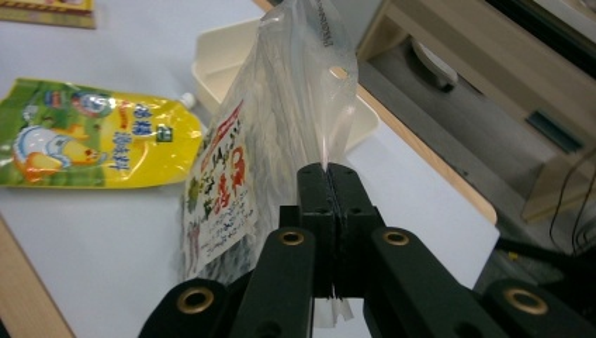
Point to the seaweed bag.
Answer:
[232, 183]

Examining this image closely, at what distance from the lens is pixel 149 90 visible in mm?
418

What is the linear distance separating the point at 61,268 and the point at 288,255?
0.313m

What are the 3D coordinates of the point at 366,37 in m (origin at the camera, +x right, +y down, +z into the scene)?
(0.355, -0.674, 1.549)

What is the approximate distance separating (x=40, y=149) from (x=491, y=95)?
149.6cm

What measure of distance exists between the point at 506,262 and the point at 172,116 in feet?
4.765

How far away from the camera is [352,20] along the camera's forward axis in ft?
5.085

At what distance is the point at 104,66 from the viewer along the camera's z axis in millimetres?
416

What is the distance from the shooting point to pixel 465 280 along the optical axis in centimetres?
41.1

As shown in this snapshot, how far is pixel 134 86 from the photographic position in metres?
0.413

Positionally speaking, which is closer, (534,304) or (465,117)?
(534,304)

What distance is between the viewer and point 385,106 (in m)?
1.579

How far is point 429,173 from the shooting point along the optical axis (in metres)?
0.502

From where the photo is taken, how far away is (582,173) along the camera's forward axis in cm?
120.2

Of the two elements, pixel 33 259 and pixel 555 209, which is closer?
pixel 33 259

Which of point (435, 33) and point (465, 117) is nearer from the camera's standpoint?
point (435, 33)

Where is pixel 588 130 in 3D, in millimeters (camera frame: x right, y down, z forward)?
(1088, -147, 1129)

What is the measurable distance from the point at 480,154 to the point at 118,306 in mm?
1748
